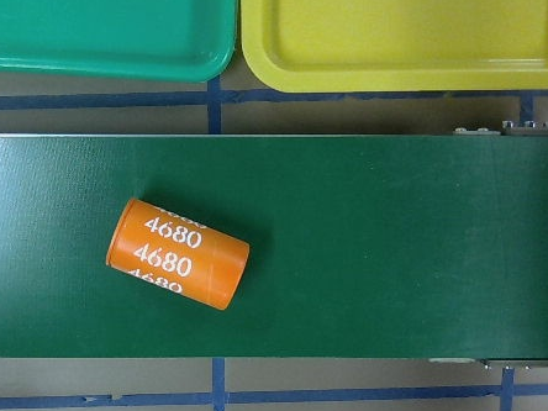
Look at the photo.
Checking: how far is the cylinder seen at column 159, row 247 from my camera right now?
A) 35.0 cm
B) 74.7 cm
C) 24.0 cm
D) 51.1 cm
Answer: A)
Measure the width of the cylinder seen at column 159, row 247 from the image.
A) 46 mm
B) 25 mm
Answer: A)
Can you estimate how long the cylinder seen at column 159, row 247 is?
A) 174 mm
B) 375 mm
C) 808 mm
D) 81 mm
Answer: D)
